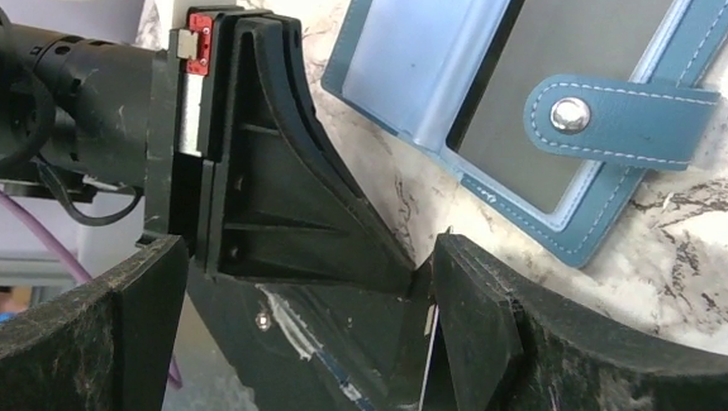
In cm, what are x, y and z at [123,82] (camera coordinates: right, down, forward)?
(-8.9, -4.5, 19.6)

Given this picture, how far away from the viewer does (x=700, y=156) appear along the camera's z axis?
0.502 ft

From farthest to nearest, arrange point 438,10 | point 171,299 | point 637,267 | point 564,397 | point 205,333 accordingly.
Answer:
point 205,333 → point 438,10 → point 637,267 → point 171,299 → point 564,397

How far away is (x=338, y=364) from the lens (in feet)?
0.871

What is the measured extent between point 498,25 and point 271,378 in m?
0.219

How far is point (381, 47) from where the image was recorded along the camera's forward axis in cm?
23.6

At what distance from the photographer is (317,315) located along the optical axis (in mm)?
283

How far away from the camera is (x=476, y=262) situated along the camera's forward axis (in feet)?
0.395

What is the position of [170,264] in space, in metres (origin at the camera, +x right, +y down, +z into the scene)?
(-0.047, 0.014, 0.131)

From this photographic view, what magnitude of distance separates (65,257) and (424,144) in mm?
221

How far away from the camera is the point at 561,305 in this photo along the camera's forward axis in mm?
97

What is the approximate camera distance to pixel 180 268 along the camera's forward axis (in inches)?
5.51

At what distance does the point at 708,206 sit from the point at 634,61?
0.045m

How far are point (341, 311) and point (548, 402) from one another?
7.79 inches

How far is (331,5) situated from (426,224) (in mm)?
144

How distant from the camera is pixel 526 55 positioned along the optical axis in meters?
0.187

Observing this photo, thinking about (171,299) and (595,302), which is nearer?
(171,299)

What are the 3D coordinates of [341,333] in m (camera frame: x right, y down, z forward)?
(-0.011, 0.061, 0.268)

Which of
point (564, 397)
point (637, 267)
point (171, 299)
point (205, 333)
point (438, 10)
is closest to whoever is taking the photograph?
point (564, 397)

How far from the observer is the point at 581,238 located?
0.554 feet

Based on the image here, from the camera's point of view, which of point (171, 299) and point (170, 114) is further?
point (170, 114)

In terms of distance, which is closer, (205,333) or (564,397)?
(564,397)

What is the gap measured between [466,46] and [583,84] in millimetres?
70
